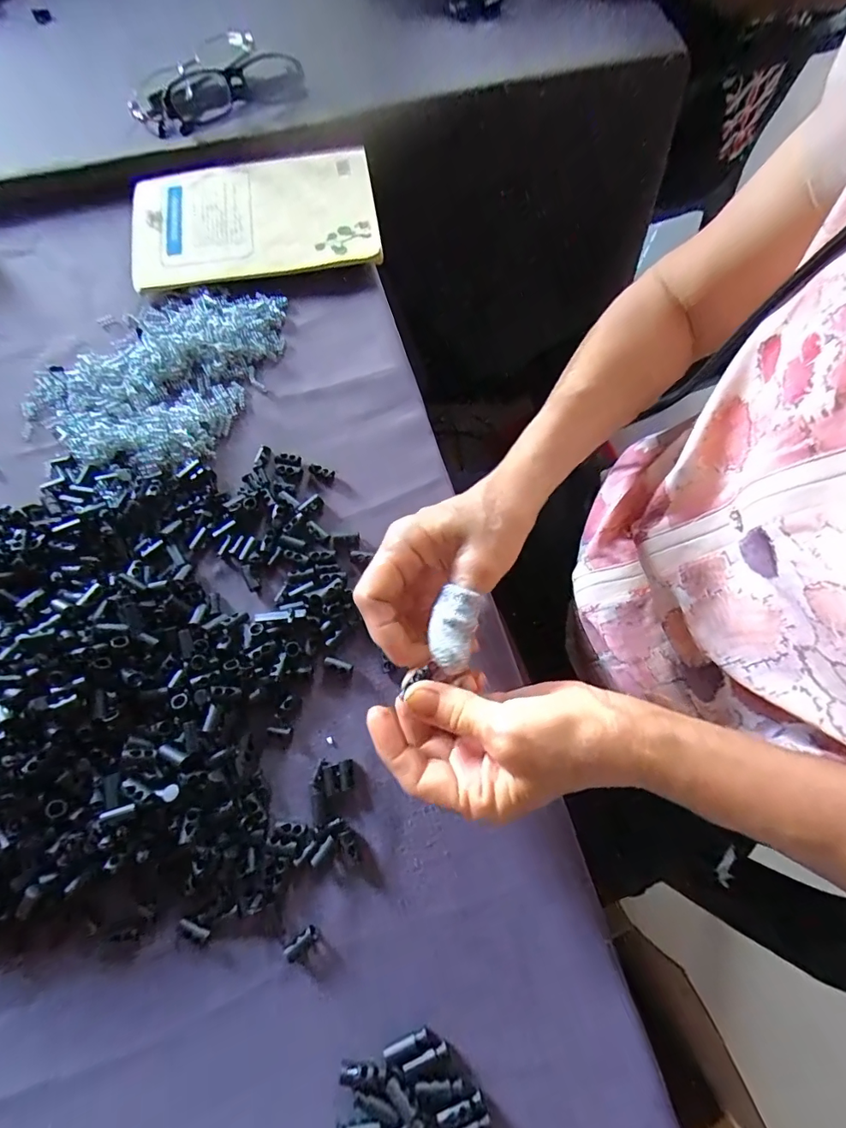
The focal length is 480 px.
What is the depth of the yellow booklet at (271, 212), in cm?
41.2
